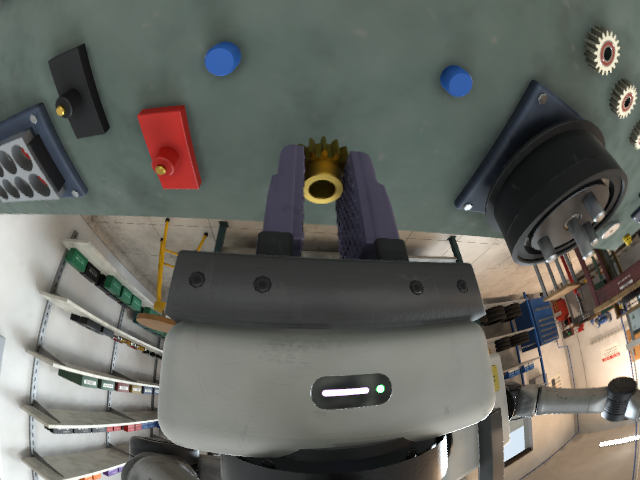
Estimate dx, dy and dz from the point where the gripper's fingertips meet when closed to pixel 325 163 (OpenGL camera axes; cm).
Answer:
(0.2, 0.4, 1.0)

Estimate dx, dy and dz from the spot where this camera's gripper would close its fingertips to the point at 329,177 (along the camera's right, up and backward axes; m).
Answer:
(0.004, -0.003, 0.013)

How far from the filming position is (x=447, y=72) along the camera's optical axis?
0.114 m

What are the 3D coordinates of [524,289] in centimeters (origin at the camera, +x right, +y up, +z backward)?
(327.7, -79.3, -308.6)

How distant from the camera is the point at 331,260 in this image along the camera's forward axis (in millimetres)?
70

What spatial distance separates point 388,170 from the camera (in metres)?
0.190

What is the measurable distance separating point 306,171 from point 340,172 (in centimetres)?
1.7

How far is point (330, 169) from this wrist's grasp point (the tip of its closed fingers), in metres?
0.013

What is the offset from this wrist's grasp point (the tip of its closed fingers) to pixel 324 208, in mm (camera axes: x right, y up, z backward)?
(3, -4, -99)

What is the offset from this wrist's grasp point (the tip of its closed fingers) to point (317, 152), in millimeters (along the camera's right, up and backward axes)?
(-2, 10, 8)

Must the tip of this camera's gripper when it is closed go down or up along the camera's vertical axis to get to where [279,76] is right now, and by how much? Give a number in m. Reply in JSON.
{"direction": "up", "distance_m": 0.063}

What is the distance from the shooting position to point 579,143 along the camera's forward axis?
0.325ft

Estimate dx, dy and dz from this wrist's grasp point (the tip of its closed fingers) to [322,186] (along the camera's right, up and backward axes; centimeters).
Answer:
(0.1, -0.4, -0.4)

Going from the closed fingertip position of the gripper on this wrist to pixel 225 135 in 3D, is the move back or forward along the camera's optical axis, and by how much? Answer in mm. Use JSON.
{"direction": "forward", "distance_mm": 30}

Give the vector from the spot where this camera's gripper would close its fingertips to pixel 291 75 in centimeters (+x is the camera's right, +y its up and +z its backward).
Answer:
(-1.7, 6.3, 0.2)

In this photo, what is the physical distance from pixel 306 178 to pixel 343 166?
21mm

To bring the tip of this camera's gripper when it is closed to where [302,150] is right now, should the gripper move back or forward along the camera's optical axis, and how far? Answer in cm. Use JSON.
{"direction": "back", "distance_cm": 2.0}

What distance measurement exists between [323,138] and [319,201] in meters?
0.032

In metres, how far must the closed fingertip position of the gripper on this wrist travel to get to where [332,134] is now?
0.053

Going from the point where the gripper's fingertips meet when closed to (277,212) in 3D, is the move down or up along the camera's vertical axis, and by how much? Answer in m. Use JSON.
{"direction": "down", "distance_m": 0.023}
